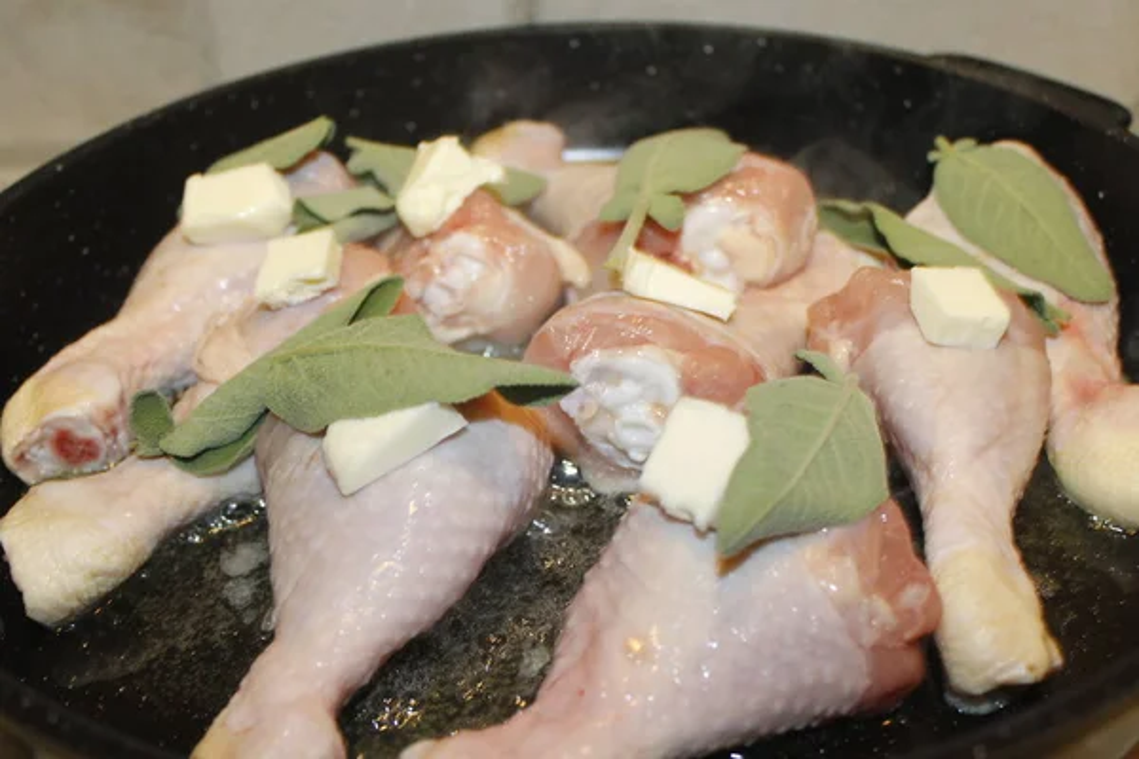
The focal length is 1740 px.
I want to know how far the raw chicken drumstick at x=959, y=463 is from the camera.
397 millimetres.
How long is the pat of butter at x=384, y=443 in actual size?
31 millimetres.
